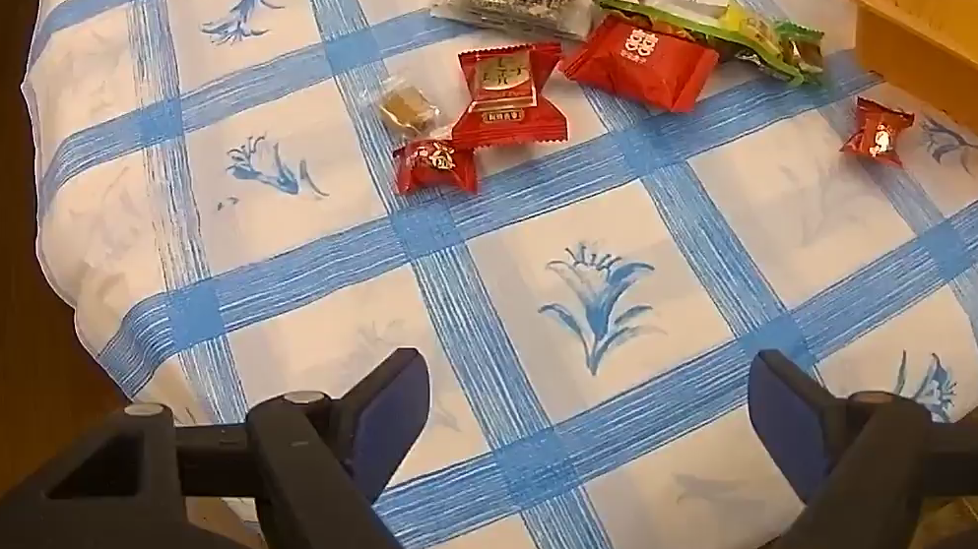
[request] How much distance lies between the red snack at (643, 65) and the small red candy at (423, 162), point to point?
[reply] ~11.5 cm
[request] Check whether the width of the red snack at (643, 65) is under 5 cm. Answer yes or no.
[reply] Yes
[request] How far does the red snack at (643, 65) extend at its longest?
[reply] ~6.3 cm
